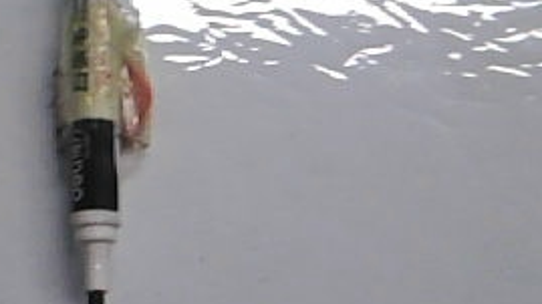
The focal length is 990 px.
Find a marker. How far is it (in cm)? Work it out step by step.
Position in the image: (103, 87)
Edge pixels: (57, 98), (152, 98)
Span in pixels = 152 − 57 = 95 px
True span ≈ 3.0 cm
Distance from the camera = focal length × true span / span in pixels = 990 × 3.0 / 95 = 31.3 cm
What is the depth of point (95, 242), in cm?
28.7
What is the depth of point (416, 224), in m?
0.311
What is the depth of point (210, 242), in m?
0.306
